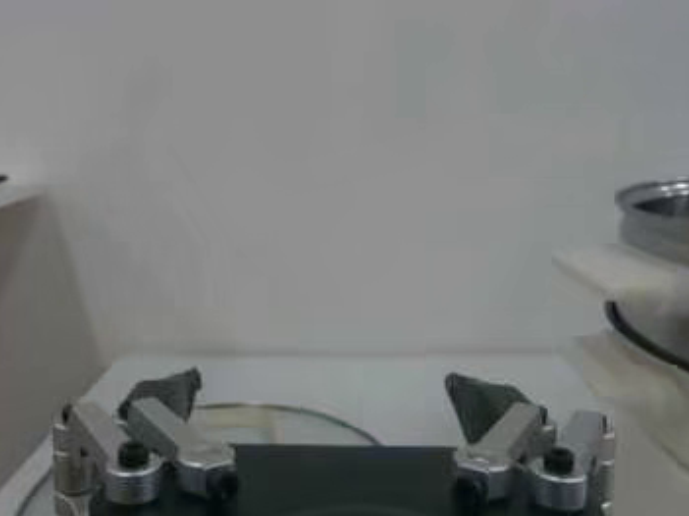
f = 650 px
Depth reading at point [646, 371]?
The camera is 35.2 centimeters from point [646, 371].
Camera-to-point [552, 142] range?
Somewhere near 68.6 centimeters.
Depth estimate for point [377, 152], please.
Point [377, 152] sits about 69.1 centimeters away.
Would point [99, 293] be more than 100 centimeters from the camera in this shot?
No.
